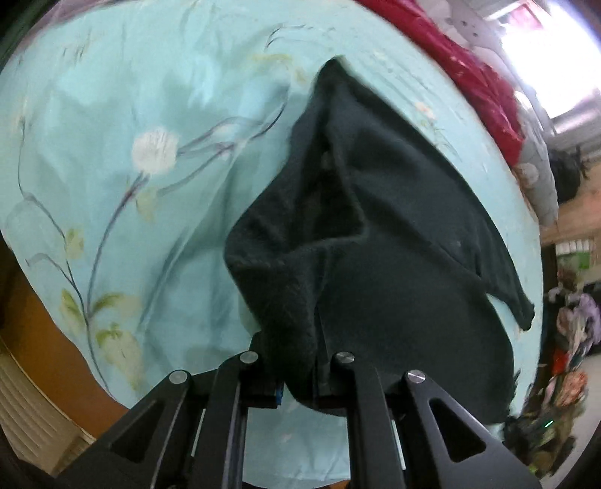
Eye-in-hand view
How far apart are the spot at column 242, row 142 and the spot at column 190, row 298 in real space, point to point in centimetres? Return JSON.

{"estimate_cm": 10.4}

From the camera's point of view, is the spot at column 423, row 352 or the spot at column 419, row 106 farther away? Return JSON.

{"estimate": "spot at column 419, row 106"}

I'd like to know the distance between the spot at column 197, row 416 and the spot at column 258, row 342. Answer in centimetres. Return JSON.

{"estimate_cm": 4.0}

